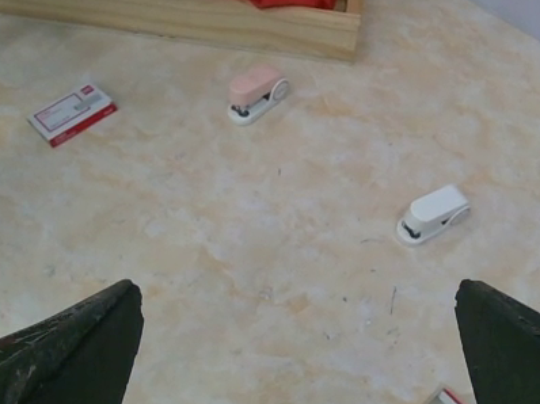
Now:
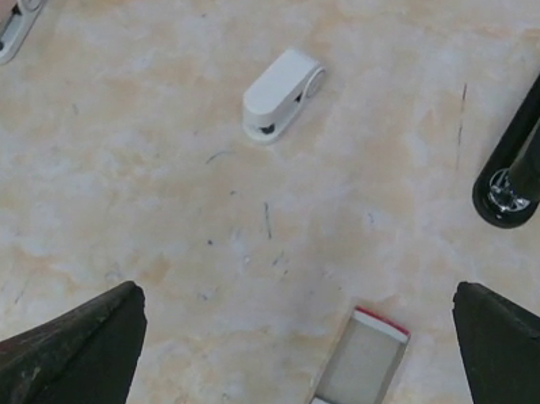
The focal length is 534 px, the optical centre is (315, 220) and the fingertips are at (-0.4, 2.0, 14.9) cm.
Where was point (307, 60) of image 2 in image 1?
[461, 197]
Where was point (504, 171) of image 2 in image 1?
out of view
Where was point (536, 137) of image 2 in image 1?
out of view
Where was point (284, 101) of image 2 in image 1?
[436, 218]
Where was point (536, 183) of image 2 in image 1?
out of view
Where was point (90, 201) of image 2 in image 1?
[267, 236]
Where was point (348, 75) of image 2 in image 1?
[483, 220]
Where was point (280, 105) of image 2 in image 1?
[433, 220]
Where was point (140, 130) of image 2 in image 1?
[320, 202]
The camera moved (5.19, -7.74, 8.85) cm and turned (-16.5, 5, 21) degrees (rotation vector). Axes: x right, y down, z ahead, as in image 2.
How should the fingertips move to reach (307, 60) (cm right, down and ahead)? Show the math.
In image 1: (461, 197)
Lens distortion: small
Corrected for the turn = (461, 197) rotated by (16.5, -5, -21) degrees = (373, -4)
Shift in x = 373 - 307 = 66 px
Pixels from centre = 373 - 315 = 58 px
Depth = (focal length * move right - pixels from centre * move ahead) / shift = (534 * 5.19 - 58 * 8.85) / 66 = (2771.46 - 513.3) / 66 = 2258.16 / 66 = 34.2 cm
Right of the camera = (x - centre x) * depth / focal length = (307 - 315) * 34.2 / 534 = -0.5 cm
Down from the camera = (y - centre y) * depth / focal length = (60 - 220) * 34.2 / 534 = -10.2 cm
Offset = (right, down, depth) - fingertips = (-0.5, -10.2, 34.2) - (-0.4, 2.0, 14.9) = (-0.1, -12.2, 19.3) cm
Between the fingers? no
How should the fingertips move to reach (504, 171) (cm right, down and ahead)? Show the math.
In image 1: out of view, so can't triangulate
Depth by eye: about 34.2 cm
Right of the camera = (x - centre x) * depth / focal length = (504 - 315) * 34.2 / 534 = 12.1 cm
Down from the camera = (y - centre y) * depth / focal length = (171 - 220) * 34.2 / 534 = -3.1 cm
Offset = (right, down, depth) - fingertips = (12.1, -3.1, 34.2) - (-0.4, 2.0, 14.9) = (12.5, -5.1, 19.3) cm
Between the fingers? no
